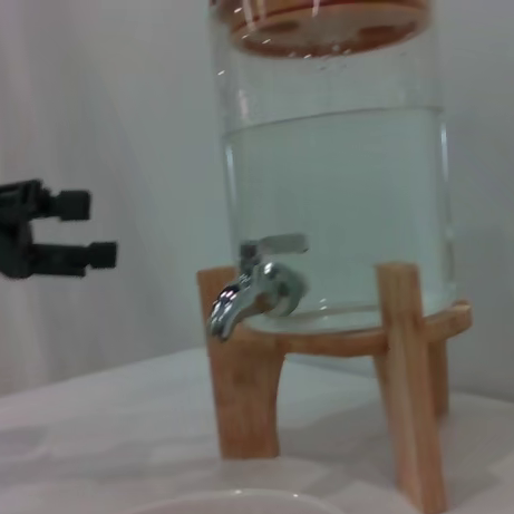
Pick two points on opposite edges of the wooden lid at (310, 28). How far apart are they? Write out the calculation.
Real size ~ 12.1 cm
Edges: (230, 28), (423, 28)
Size in pixels = 423 - 230 = 193 px
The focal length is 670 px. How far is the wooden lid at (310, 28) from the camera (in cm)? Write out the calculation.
Depth = focal length * real size / size in pixels = 670 * 12.1 / 193 = 42.0 cm
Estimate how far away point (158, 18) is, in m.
0.875
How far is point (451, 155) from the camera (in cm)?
59.9
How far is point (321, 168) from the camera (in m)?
0.415
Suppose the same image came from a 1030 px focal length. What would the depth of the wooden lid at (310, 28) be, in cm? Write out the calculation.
Depth = focal length * real size / size in pixels = 1030 * 12.1 / 193 = 64.6 cm
